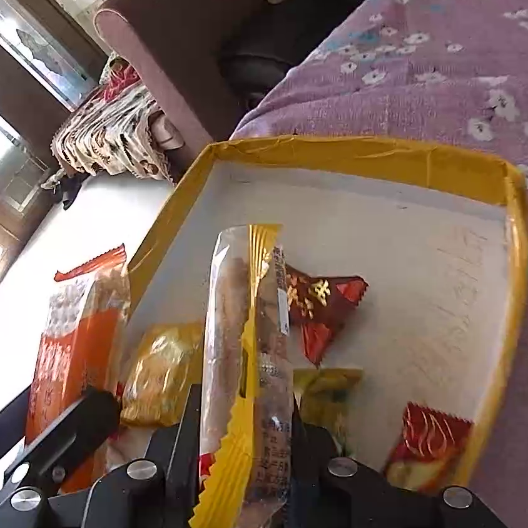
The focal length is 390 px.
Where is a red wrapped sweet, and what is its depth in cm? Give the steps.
Pixel: (324, 304)
Opposite edges: (309, 362), (326, 277)
Span in the image = sqrt((326 - 309)**2 + (362 - 277)**2) = 87 px
True span ~ 4.4 cm
Distance from the camera = focal length * true span / span in the image = 390 * 4.4 / 87 = 19.7 cm
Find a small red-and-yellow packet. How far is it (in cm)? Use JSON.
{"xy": [427, 445], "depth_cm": 14.7}
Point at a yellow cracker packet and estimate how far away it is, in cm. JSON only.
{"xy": [249, 366], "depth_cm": 7.6}
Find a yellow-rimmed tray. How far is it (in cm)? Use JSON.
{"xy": [358, 147], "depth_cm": 21.5}
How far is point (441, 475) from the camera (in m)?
0.136
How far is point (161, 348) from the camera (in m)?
0.230
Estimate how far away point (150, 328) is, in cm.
25.8
